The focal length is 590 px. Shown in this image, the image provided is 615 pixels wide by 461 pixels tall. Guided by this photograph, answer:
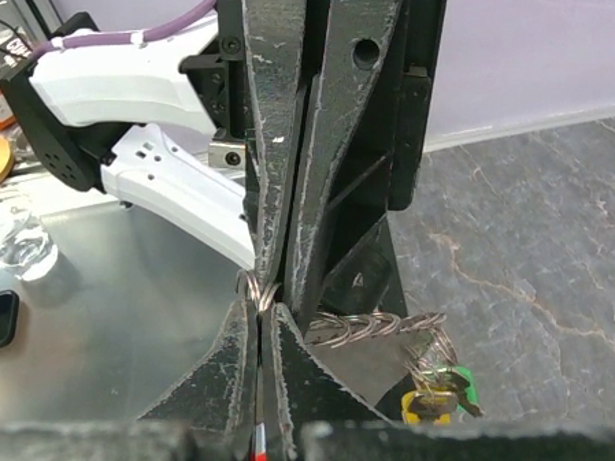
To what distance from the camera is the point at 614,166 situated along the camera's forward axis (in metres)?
0.689

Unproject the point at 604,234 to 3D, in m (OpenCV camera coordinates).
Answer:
(0.309, 0.005, 0.636)

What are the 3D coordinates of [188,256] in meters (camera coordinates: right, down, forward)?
(-0.144, 0.031, 0.702)

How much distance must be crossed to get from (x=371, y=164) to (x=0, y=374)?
0.608m

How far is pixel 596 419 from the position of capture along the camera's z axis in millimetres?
521

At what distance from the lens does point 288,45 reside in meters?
0.166

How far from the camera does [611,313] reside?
1.902ft

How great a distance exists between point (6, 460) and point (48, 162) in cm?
51.1

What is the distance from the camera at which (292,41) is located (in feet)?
0.544

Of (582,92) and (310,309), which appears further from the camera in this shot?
(582,92)

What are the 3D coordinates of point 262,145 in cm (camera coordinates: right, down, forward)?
(-1.3, -2.3, 16.2)

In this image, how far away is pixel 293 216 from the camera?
15.7 cm

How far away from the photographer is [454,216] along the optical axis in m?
0.680

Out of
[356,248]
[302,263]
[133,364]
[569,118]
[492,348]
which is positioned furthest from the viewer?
[569,118]

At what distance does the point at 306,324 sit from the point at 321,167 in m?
0.042

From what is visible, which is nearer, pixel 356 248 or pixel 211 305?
pixel 356 248

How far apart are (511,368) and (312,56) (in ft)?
1.544

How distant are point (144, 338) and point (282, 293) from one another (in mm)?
528

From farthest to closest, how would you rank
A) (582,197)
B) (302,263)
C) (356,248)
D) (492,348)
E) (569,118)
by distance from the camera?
1. (569,118)
2. (582,197)
3. (492,348)
4. (356,248)
5. (302,263)

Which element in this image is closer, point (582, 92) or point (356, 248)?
point (356, 248)

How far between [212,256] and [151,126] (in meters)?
0.236

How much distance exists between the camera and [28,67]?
42.5 cm

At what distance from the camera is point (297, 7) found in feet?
0.544
